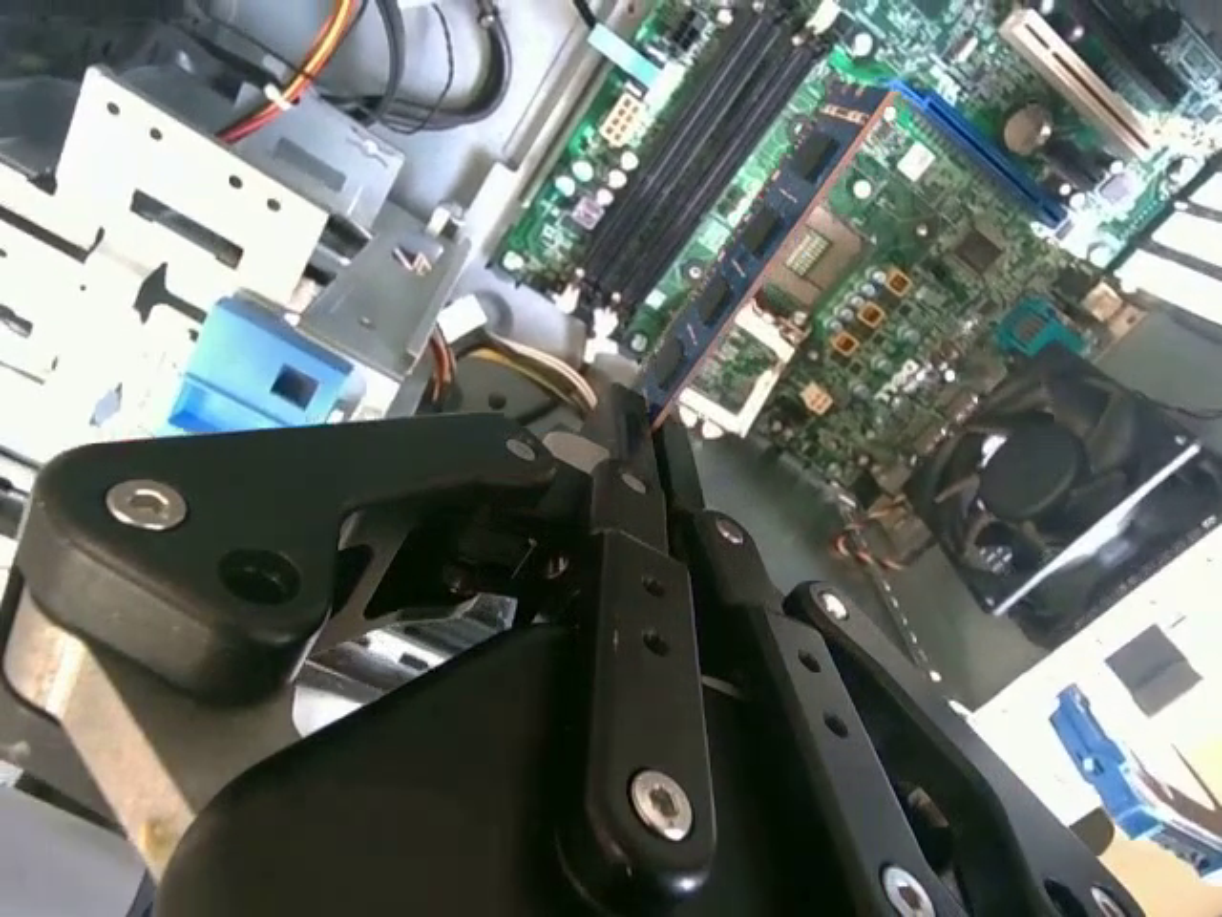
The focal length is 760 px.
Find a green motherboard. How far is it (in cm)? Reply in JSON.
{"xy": [957, 249], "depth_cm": 35.2}
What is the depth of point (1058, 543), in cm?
27.2
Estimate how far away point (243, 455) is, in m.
0.08
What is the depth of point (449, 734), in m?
0.07
